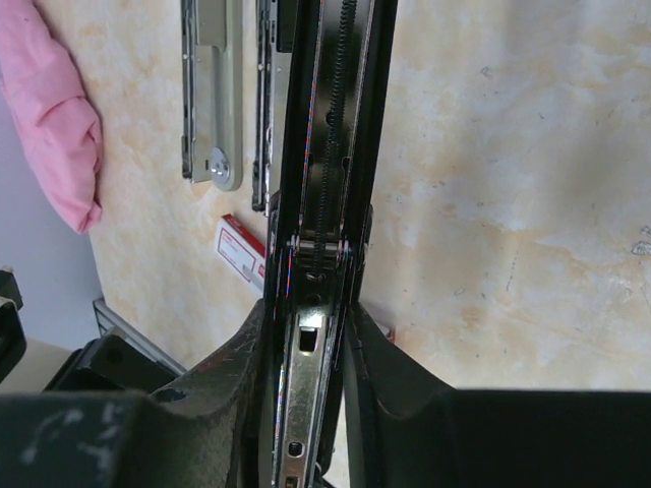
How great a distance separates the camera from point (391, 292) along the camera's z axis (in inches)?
10.46

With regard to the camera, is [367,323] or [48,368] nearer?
[367,323]

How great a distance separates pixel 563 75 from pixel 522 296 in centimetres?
9.8

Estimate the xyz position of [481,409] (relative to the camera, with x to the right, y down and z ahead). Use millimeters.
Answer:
(13, 13, 36)

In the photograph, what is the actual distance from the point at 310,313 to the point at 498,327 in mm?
139

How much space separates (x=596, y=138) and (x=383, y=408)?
157 millimetres

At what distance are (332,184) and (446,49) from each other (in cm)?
13.0

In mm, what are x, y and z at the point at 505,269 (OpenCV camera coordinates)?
(86, 12, 210)

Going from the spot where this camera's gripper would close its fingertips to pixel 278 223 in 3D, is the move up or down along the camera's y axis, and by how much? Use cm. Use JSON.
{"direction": "up", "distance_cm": 2.7}

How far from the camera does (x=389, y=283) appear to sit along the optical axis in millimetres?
264

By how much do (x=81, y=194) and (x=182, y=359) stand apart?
233mm

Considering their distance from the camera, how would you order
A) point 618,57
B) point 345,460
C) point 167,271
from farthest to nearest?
point 167,271 > point 345,460 > point 618,57

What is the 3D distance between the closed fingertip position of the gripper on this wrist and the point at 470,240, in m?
0.105

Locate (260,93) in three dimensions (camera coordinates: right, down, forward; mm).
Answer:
(-37, -88, 255)

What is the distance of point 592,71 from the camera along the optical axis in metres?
0.163

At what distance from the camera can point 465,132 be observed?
0.205 metres

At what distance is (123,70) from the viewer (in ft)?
1.377

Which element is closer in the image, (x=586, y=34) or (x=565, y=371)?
(x=586, y=34)

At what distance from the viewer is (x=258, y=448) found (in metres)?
0.085

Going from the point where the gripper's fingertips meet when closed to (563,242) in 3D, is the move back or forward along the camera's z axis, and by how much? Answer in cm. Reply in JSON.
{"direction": "forward", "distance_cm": 3.9}

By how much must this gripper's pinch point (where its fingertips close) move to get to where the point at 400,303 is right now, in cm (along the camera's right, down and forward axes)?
(4.8, 1.4, 11.4)

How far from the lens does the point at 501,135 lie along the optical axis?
0.194 m

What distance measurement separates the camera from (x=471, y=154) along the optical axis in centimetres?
20.6

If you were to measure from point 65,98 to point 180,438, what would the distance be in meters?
0.534

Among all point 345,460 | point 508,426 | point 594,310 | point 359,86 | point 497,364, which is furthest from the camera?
point 345,460

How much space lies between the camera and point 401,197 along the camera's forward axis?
0.240 metres

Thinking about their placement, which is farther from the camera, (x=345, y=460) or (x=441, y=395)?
(x=345, y=460)
